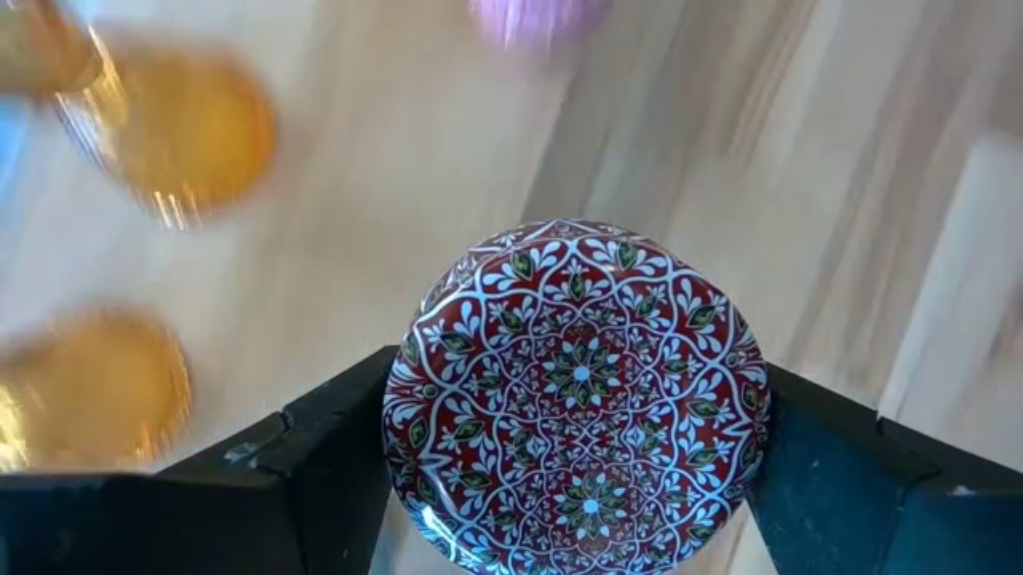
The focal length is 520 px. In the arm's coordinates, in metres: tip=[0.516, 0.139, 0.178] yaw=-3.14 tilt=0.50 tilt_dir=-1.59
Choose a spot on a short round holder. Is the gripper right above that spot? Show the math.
Short round holder: pixel (579, 392)
Spot straight below the gripper: (562, 383)
Offset right in the picture ≈ 0.000 m
Offset up in the picture ≈ -0.001 m
Picture right, in the arm's axes = (cos(yaw), sin(yaw)) = (cos(-3.14), sin(-3.14)) = (-1.000, -0.002)
Picture up, in the arm's axes = (-sin(yaw), cos(yaw)) = (0.002, -1.000)
Move = offset right × picture right + offset up × picture up = 0.000 × (-1.000, -0.002) + (-0.001) × (0.002, -1.000) = (0.000, 0.001) m
Target = tip + move = (0.516, 0.139) + (0.000, 0.001) = (0.516, 0.140) m
Length of the move = √(0.000² + 0.001²) = 0.001 m
Lined up (within 0.02 m)? 0.001 < 0.02, so yes
